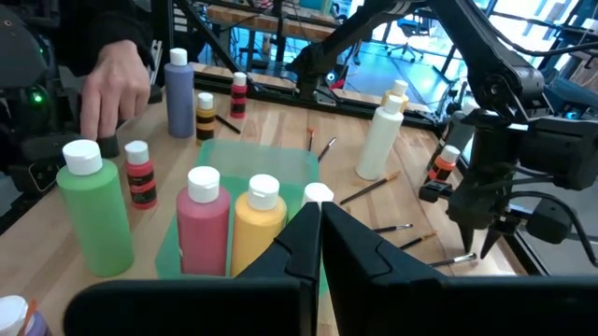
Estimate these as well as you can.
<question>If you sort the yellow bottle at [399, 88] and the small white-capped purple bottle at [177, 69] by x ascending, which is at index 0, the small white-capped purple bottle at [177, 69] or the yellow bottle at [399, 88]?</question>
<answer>the small white-capped purple bottle</answer>
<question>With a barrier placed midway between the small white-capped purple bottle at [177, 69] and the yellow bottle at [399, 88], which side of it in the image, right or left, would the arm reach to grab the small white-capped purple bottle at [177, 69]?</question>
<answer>left</answer>
